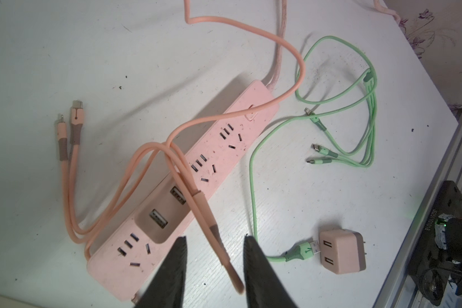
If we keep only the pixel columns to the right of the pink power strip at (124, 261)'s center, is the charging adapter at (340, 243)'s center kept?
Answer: yes
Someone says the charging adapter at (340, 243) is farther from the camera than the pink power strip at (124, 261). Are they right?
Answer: yes
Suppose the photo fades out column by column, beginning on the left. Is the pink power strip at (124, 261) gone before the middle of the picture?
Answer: yes
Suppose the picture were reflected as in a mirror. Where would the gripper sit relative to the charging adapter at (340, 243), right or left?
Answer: right
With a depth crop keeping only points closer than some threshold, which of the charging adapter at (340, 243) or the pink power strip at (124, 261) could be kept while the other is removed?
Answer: the pink power strip
